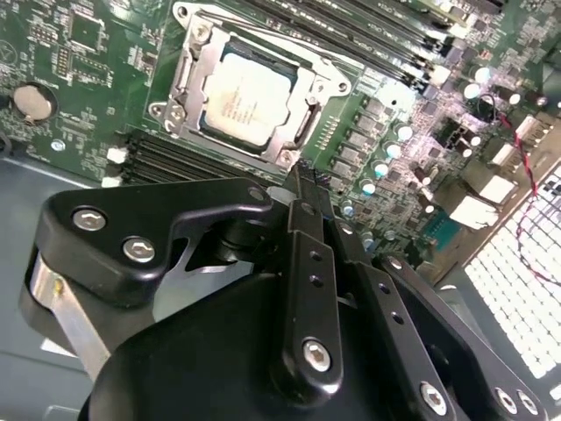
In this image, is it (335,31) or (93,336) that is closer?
(93,336)

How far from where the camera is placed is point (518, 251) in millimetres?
187

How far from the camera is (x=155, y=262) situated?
2.77 inches

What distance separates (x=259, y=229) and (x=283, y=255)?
18 mm

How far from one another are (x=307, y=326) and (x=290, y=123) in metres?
0.153

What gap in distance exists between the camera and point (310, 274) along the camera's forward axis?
84mm

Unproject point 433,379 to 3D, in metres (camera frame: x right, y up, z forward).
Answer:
(0.031, -0.034, 0.068)

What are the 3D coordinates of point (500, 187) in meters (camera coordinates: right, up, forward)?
(0.128, 0.012, 0.199)

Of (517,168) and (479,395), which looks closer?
(479,395)

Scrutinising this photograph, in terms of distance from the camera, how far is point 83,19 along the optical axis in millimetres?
181

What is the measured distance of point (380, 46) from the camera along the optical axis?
0.185 m

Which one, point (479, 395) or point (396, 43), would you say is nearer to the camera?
point (479, 395)

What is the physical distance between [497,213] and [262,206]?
0.168 m

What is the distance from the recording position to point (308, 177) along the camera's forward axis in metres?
0.151

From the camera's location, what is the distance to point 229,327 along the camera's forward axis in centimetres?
6.9

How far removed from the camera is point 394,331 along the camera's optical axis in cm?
7.7

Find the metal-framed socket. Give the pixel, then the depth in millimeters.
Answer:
[181, 95], 198 millimeters

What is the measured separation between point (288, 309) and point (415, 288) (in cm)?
5.4
